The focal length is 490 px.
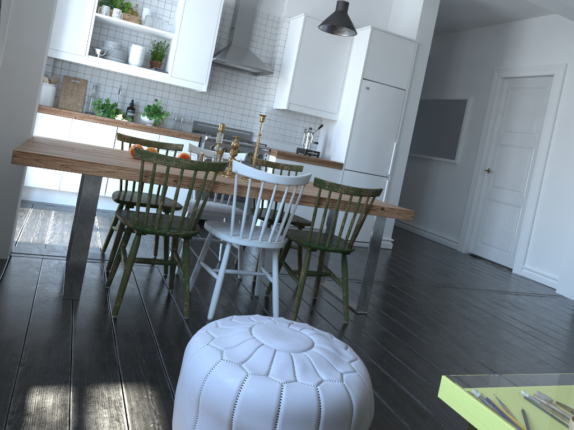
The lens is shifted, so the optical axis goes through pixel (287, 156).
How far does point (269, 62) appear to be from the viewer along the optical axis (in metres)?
5.73

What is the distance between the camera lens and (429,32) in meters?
5.63

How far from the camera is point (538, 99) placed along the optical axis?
19.5 feet

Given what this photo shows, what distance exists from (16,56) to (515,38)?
5.79 m

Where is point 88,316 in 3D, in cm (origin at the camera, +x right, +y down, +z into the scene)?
(-94, 75, 232)

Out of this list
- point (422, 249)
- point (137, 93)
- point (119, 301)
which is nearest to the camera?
point (119, 301)

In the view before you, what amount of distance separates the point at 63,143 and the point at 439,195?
18.1ft

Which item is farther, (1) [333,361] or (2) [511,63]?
(2) [511,63]

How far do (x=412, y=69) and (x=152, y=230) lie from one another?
3960 mm

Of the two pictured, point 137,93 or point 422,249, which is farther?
point 422,249

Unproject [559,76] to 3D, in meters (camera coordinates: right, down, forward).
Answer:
(3.11, -0.91, 5.63)

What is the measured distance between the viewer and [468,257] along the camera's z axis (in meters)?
6.20

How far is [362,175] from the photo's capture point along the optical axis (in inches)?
211

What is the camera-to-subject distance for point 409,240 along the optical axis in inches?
262

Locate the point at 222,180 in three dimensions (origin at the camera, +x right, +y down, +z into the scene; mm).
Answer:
(-346, 130, 2634)

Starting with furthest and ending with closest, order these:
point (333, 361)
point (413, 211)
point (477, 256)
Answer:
point (477, 256), point (413, 211), point (333, 361)

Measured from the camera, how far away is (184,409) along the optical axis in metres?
1.39

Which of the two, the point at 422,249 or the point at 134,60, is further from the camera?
the point at 422,249

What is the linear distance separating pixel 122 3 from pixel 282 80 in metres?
1.84

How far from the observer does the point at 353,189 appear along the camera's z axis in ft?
9.09

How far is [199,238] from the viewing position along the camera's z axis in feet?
11.3

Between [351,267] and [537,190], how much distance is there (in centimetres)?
268

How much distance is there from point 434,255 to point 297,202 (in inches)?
147
